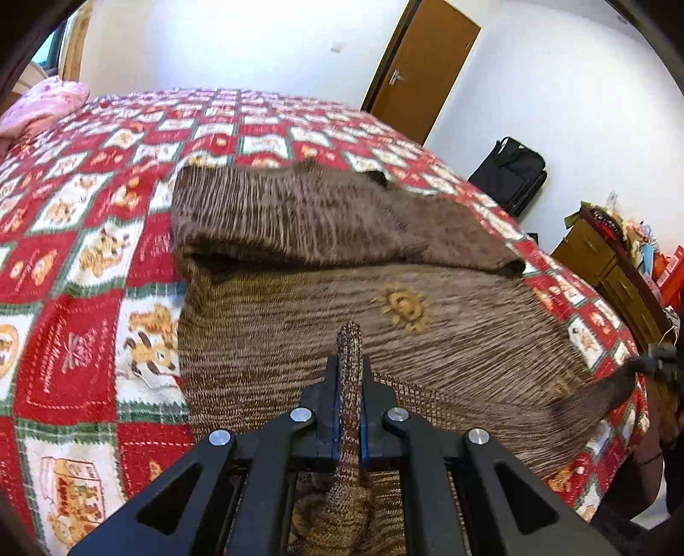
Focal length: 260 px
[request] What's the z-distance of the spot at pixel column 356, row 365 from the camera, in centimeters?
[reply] Somewhere near 10.2 cm.
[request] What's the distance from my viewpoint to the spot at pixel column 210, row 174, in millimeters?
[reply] Around 231 mm.
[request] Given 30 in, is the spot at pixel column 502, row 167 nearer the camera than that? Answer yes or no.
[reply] no
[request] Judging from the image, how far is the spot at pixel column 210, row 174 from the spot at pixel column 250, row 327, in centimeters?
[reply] About 18.8 cm.
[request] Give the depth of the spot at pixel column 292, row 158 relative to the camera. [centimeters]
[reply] I'd say 35.7 cm.
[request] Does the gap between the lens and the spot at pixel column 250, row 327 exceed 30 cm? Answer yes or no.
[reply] no
